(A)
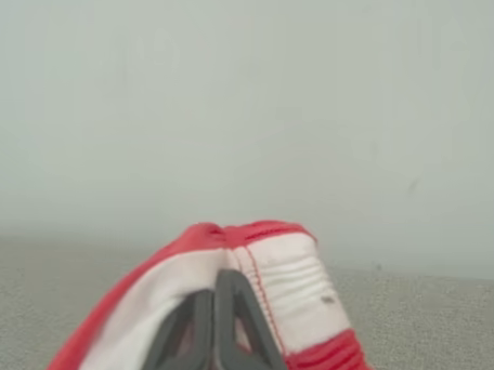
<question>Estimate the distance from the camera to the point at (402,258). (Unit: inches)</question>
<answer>20.2 in.</answer>
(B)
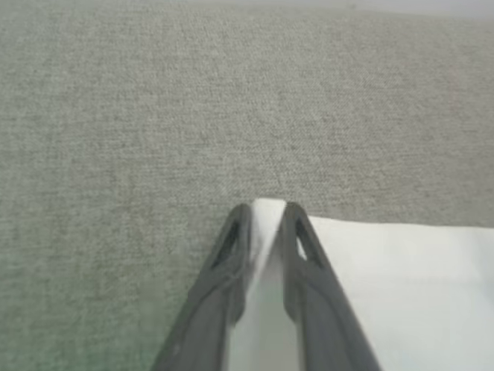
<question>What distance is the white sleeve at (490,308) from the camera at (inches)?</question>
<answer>4.3 in.</answer>
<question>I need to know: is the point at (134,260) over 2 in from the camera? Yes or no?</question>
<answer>Yes.</answer>
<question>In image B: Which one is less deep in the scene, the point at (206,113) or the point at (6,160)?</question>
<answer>The point at (6,160).</answer>
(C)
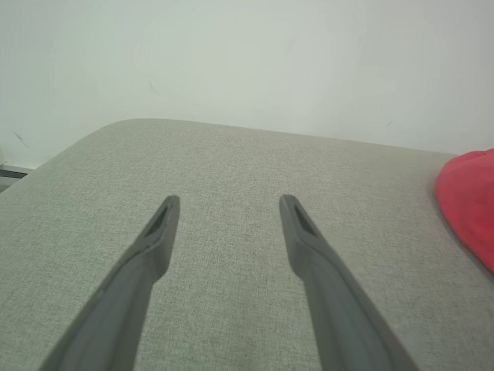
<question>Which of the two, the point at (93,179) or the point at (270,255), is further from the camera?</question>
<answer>The point at (93,179).</answer>
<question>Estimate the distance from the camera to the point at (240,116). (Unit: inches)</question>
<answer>25.0 in.</answer>
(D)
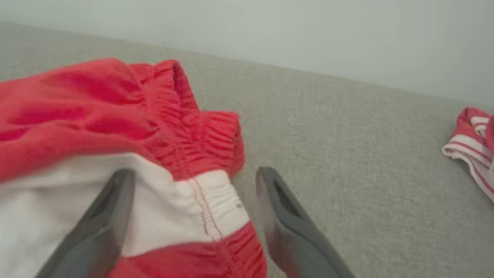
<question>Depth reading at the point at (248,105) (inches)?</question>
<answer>10.3 in.</answer>
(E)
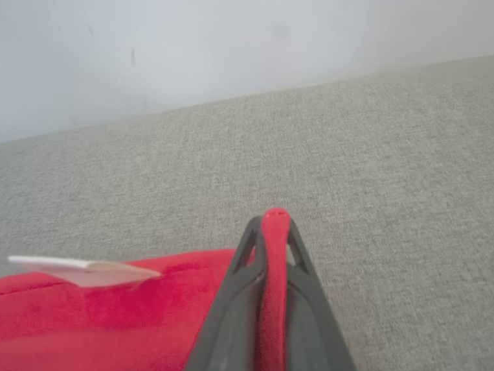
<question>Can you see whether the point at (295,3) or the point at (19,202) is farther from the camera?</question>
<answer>The point at (295,3).</answer>
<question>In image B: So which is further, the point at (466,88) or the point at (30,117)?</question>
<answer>The point at (466,88).</answer>
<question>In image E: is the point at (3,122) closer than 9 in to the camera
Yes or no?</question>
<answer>No.</answer>
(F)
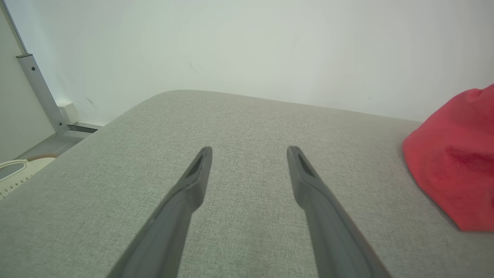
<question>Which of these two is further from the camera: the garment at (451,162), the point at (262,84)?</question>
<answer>The point at (262,84).</answer>
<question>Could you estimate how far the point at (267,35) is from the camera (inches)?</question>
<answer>21.2 in.</answer>
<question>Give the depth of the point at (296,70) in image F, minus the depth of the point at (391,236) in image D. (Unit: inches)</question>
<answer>15.6 in.</answer>
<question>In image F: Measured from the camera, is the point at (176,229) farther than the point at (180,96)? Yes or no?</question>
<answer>No.</answer>
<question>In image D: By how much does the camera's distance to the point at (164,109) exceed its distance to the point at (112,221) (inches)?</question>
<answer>2.6 in.</answer>
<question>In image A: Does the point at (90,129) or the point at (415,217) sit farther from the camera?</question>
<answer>The point at (90,129).</answer>
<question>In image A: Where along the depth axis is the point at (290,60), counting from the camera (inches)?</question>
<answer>19.0 in.</answer>
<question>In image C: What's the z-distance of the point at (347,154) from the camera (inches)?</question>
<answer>15.5 in.</answer>
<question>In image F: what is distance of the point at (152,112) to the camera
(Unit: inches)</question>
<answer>14.6 in.</answer>
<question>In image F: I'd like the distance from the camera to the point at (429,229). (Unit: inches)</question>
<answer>7.5 in.</answer>
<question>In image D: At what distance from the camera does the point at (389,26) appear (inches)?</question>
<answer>17.5 in.</answer>
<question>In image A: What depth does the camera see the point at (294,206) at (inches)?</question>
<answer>21.0 in.</answer>
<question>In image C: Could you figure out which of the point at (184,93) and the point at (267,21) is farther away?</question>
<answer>The point at (184,93).</answer>
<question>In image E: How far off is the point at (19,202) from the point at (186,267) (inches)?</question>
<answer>5.9 in.</answer>
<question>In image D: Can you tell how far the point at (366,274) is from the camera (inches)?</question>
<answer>6.2 in.</answer>
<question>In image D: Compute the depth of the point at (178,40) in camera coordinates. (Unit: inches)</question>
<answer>19.5 in.</answer>
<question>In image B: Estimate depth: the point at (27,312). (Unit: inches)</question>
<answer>3.4 in.</answer>
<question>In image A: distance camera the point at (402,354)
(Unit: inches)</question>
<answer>10.9 in.</answer>
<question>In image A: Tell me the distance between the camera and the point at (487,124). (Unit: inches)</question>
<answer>17.5 in.</answer>
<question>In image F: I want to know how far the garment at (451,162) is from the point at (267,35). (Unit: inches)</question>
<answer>20.0 in.</answer>
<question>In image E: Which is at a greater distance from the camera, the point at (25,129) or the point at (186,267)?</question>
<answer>The point at (25,129).</answer>
